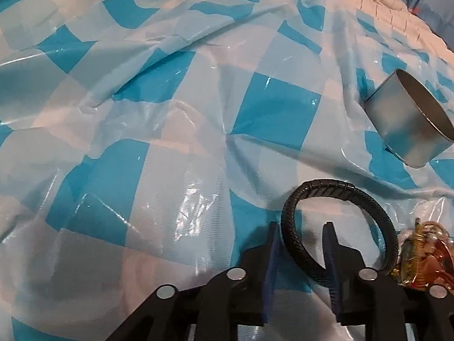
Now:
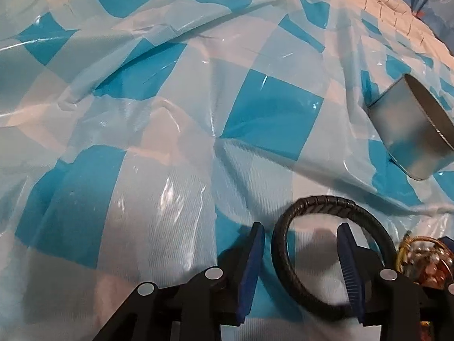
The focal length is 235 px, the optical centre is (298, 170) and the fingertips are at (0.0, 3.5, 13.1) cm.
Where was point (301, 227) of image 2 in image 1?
[307, 206]
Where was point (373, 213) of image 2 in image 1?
[372, 195]
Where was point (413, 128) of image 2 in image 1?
[407, 120]
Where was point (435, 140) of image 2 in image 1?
[429, 130]
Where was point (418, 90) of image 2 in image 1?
[410, 84]
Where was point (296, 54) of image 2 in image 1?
[296, 56]
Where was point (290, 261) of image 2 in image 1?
[298, 235]
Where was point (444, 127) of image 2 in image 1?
[437, 118]
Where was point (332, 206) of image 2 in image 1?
[334, 188]
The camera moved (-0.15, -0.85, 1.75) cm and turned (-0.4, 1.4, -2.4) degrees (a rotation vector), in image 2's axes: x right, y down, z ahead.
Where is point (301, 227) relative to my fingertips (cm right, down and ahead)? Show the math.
Match in image 1: (307, 206)
Lens distortion: small
Without the rotation = (307, 206) rotated by (0.4, -1.4, 2.4) degrees = (300, 205)
Parallax in y = 205 − 227 = -22 px
Pixels from centre = 205 − 170 = 35 px
Depth = (focal length × move down − pixels from centre × move ahead) ÷ parallax = (235 × (-0.85) − 35 × 1.75) ÷ (-22) = (-199.75 − 61.25) ÷ (-22) = -261 ÷ (-22) = 11.9 cm
Right of the camera = (x − centre x) × depth ÷ focal length = (301 − 298) × 11.9 ÷ 235 = 0.2 cm
Down from the camera = (y − centre y) × depth ÷ focal length = (227 − 170) × 11.9 ÷ 235 = 2.9 cm
Offset = (right, down, depth) − fingertips = (0.2, 2.9, 11.9) − (0.0, 3.5, 13.1) = (0.2, -0.6, -1.2) cm
Is that point where the fingertips would close? yes
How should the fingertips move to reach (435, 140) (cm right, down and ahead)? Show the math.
Match in image 1: (429, 130)
Lens distortion: too large to triangulate
Depth by eye ≈ 16.5 cm
Right of the camera ≈ 11.1 cm
Down from the camera ≈ -2.5 cm
Offset = (right, down, depth) − fingertips = (11.1, -2.5, 16.5) − (0.0, 3.5, 13.1) = (11.1, -6.0, 3.4) cm
Is that point where the fingertips would close? no
